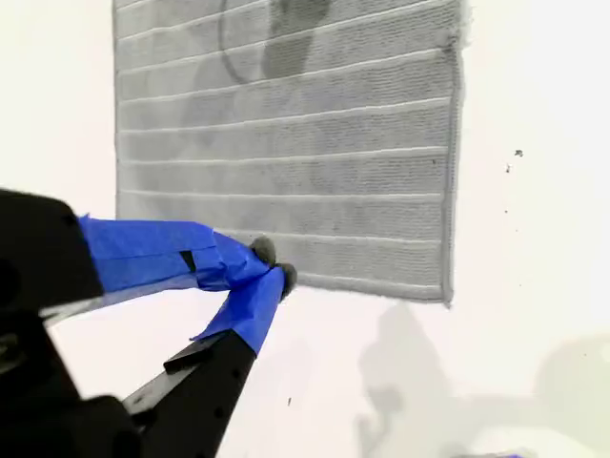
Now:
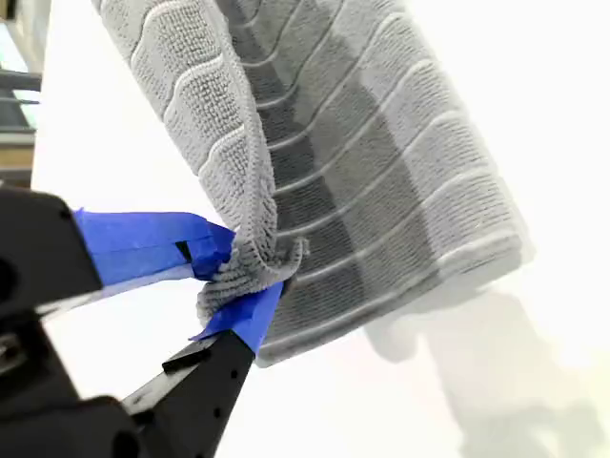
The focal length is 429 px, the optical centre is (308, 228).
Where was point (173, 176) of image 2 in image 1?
[108, 97]
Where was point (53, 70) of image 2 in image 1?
out of view
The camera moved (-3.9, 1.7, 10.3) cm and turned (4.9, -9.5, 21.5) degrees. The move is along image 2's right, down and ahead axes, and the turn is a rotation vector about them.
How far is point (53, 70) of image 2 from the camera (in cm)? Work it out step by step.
Match in image 1: out of view, so can't triangulate
Depth: about 42.6 cm
